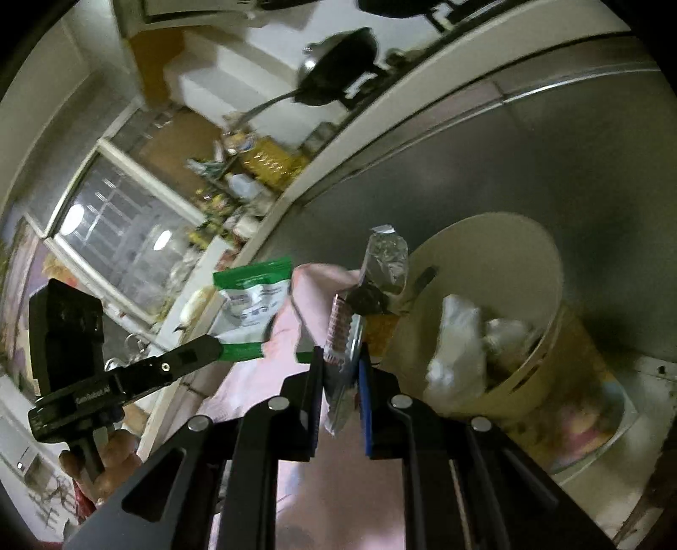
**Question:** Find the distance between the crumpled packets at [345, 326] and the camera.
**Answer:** 11.2 centimetres

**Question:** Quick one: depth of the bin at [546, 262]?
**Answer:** 16.5 centimetres

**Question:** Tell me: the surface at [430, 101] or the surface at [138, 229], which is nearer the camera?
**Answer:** The surface at [430, 101]

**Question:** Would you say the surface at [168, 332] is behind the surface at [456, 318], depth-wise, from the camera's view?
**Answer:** Yes

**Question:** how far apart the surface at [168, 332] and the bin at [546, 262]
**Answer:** 145.6 centimetres

